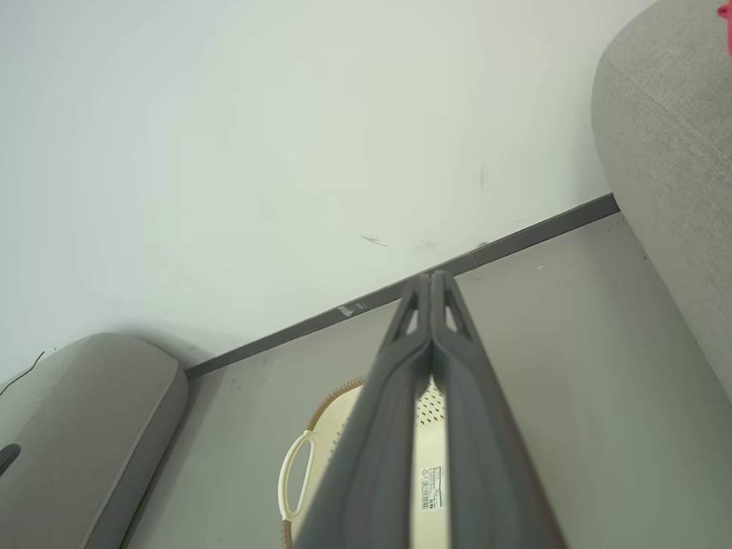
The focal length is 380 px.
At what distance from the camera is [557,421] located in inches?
18.28

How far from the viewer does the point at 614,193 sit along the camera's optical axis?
45.4cm

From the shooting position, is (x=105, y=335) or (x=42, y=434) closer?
(x=42, y=434)

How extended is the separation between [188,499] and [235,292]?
1.525 feet

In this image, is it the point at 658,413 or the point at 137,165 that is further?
the point at 137,165

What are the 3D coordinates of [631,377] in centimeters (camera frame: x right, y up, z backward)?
(33.6, -13.1, -43.6)

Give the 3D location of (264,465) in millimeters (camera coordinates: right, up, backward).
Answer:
(-201, -385, -781)

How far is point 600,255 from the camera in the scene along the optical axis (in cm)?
57.3

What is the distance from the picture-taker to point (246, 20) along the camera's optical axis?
1.646 feet

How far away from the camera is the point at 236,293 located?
36.96 inches

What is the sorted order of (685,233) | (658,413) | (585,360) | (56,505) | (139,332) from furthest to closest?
(139,332)
(56,505)
(585,360)
(658,413)
(685,233)

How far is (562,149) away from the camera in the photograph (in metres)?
0.537

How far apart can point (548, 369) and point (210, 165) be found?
64.2cm

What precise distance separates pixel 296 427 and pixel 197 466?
0.315m

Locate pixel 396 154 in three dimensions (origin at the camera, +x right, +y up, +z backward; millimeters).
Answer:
(50, 191, -600)

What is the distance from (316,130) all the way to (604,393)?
21.85 inches

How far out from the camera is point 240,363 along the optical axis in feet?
3.702

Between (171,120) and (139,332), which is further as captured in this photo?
(139,332)

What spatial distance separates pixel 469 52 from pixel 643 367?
0.461m

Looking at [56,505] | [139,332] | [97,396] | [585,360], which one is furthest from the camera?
[139,332]

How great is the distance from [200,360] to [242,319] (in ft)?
0.974

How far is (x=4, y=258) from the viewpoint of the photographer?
0.979 m

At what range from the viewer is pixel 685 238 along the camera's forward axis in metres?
0.250
